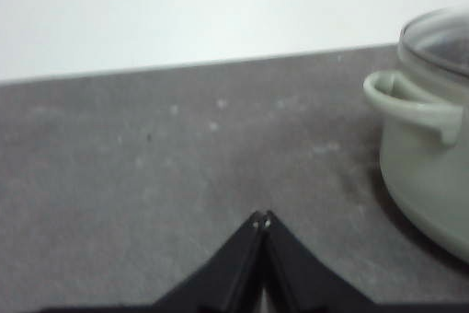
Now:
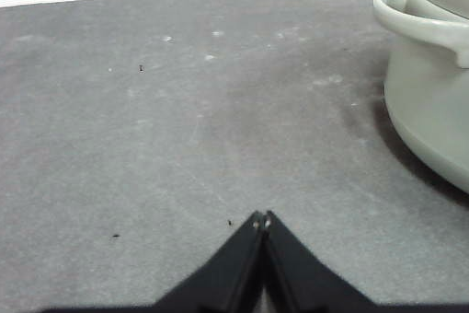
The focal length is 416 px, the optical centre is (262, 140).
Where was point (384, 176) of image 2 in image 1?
[383, 243]
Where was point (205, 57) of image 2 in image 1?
[210, 126]
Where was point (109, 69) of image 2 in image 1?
[119, 139]
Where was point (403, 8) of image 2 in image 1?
[390, 91]
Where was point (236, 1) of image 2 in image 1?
[239, 72]
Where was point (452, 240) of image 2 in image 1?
hidden
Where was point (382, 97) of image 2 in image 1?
[378, 165]
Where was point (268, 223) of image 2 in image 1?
on the gripper
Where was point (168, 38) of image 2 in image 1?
[176, 108]
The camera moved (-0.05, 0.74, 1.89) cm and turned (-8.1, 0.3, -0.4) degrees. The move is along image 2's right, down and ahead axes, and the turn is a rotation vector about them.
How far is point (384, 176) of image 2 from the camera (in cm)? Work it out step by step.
In image 1: (383, 243)
Lens distortion: small
With the camera's turn undone = (383, 243) rotated by (8.1, -0.3, 0.4) degrees = (377, 183)
Parallax in x = 377 - 384 = -7 px, too small to triangulate
Estimated depth: about 30.4 cm
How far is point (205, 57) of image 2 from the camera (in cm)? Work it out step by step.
In image 1: (210, 126)
Lens distortion: small
With the camera's turn undone = (210, 126) rotated by (8.1, -0.3, 0.4) degrees = (207, 66)
Parallax in y = 66 - 57 = 9 px, too small to triangulate
Estimated depth: about 47.8 cm
